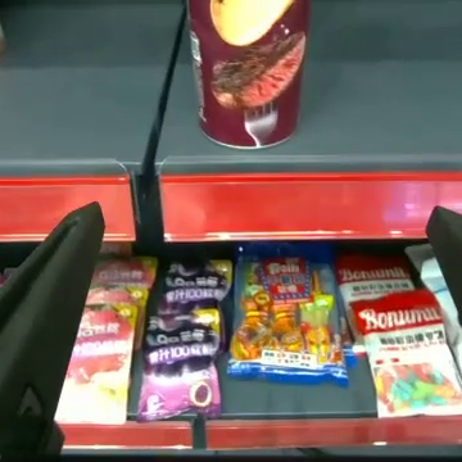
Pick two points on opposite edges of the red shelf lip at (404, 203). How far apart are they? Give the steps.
Real size ≈ 4.0 cm
Edges: (404, 172), (404, 238)
Size in the image = 238 - 172 = 66 px
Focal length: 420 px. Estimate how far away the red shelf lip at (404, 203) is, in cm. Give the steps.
Distance from the camera = focal length * real size / size in the image = 420 * 4.0 / 66 = 25.5 cm
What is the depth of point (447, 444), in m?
0.555
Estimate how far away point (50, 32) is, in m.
0.387
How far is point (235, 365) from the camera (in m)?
0.563
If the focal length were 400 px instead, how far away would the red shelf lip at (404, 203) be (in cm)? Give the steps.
Distance from the camera = focal length * real size / size in the image = 400 * 4.0 / 66 = 24.2 cm
